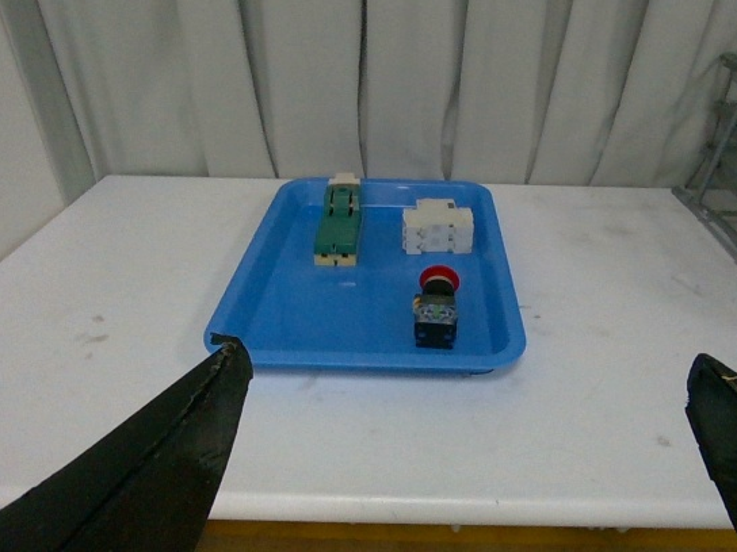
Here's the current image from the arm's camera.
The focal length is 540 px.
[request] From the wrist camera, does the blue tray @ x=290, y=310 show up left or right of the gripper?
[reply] left
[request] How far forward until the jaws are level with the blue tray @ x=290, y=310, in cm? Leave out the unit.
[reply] 33.2
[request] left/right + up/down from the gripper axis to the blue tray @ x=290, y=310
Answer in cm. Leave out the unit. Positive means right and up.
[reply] [-12.2, -24.9]
